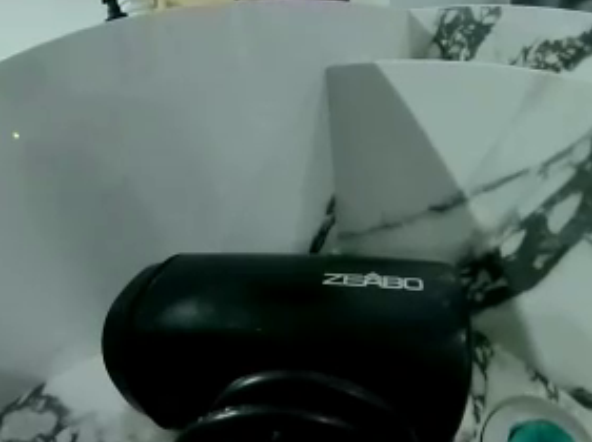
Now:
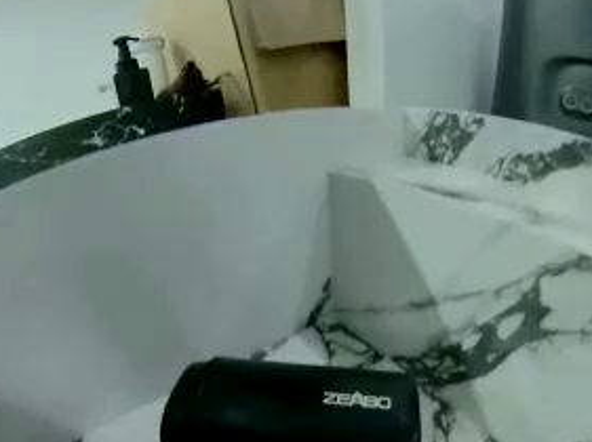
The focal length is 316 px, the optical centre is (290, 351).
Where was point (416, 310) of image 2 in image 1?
[439, 214]
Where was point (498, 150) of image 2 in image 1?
[521, 40]
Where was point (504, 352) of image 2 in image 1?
[557, 251]
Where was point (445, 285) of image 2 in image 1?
[475, 172]
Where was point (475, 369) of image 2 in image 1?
[518, 281]
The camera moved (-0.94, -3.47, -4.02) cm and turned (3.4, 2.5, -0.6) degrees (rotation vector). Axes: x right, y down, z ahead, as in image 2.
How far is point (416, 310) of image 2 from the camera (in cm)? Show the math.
In image 1: (439, 214)
Lens distortion: too large to triangulate
Depth ≈ 19.8 cm
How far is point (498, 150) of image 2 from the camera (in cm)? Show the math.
In image 1: (521, 40)
Lens distortion: too large to triangulate
Depth ≈ 16.6 cm
